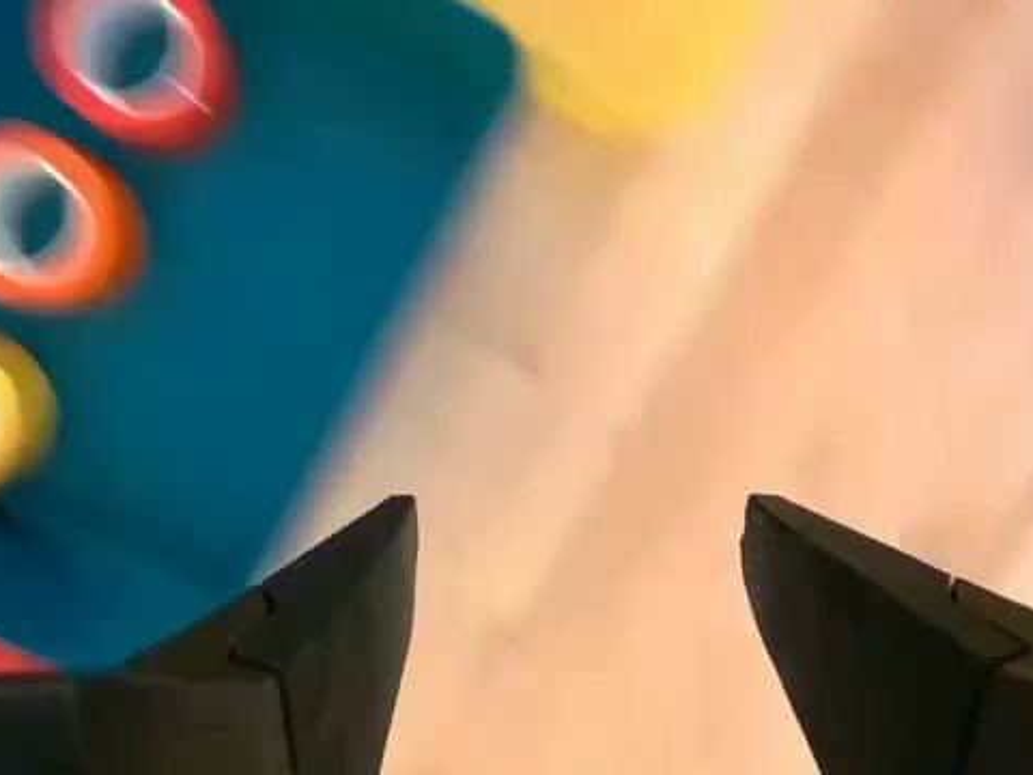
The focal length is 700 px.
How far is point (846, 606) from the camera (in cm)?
7.7
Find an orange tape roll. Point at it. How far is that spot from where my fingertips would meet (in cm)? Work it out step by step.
Where the fingertips would meet: at (573, 517), depth ≈ 11.0 cm
Orange tape roll: at (3, 162), depth ≈ 24.7 cm
Forward = object depth - fingertip depth = 24.7 - 11.0 = 13.7 cm
Right of the fingertips ≈ -19.1 cm
Down from the fingertips ≈ -10.3 cm
Straight-line distance = √(forward² + right² + down²) = √(13.7² + (-19.1)² + (-10.3)²) = 25.7 cm
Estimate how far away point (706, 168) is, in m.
0.292
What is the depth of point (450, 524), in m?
0.296
